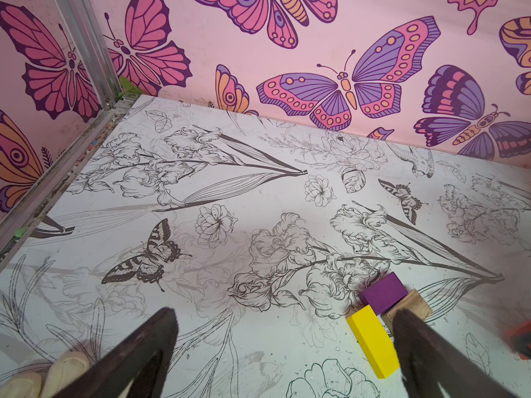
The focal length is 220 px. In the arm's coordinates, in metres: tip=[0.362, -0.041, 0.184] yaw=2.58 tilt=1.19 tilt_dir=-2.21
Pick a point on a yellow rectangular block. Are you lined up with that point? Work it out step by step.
Yellow rectangular block: pixel (370, 333)
Going straight down, the gripper lands at: (253, 367)
Error right in the image ≈ 0.127 m
Error up in the image ≈ 0.029 m
Image right, in the arm's axes = (cos(yaw), sin(yaw)) = (cos(2.58), sin(2.58)) = (-0.846, 0.533)
Image up, in the arm's axes = (-sin(yaw), cos(yaw)) = (-0.533, -0.846)
Move = error right × image right + error up × image up = 0.127 × (-0.846, 0.533) + 0.029 × (-0.533, -0.846) = (-0.123, 0.043) m
Target = tip + move = (0.362, -0.041) + (-0.123, 0.043) = (0.239, 0.002) m
Distance to move = √((-0.123)² + 0.043²) = 0.130 m
Lined up (within 0.02 m)? 0.130 ≥ 0.02, so no
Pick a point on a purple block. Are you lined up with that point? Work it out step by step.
Purple block: pixel (388, 291)
Going straight down, the gripper lands at: (253, 367)
Error right in the image ≈ 0.163 m
Error up in the image ≈ 0.074 m
Image right, in the arm's axes = (cos(yaw), sin(yaw)) = (cos(2.58), sin(2.58)) = (-0.846, 0.533)
Image up, in the arm's axes = (-sin(yaw), cos(yaw)) = (-0.533, -0.846)
Move = error right × image right + error up × image up = 0.163 × (-0.846, 0.533) + 0.074 × (-0.533, -0.846) = (-0.177, 0.024) m
Target = tip + move = (0.362, -0.041) + (-0.177, 0.024) = (0.185, -0.017) m
Distance to move = √((-0.177)² + 0.024²) = 0.179 m
Lined up (within 0.02 m)? 0.179 ≥ 0.02, so no
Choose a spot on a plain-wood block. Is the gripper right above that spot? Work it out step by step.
Plain-wood block: pixel (419, 303)
Going straight down, the gripper lands at: (253, 367)
Error right in the image ≈ 0.203 m
Error up in the image ≈ 0.063 m
Image right, in the arm's axes = (cos(yaw), sin(yaw)) = (cos(2.58), sin(2.58)) = (-0.846, 0.533)
Image up, in the arm's axes = (-sin(yaw), cos(yaw)) = (-0.533, -0.846)
Move = error right × image right + error up × image up = 0.203 × (-0.846, 0.533) + 0.063 × (-0.533, -0.846) = (-0.205, 0.055) m
Target = tip + move = (0.362, -0.041) + (-0.205, 0.055) = (0.157, 0.014) m
Distance to move = √((-0.205)² + 0.055²) = 0.212 m
Lined up (within 0.02 m)? 0.212 ≥ 0.02, so no
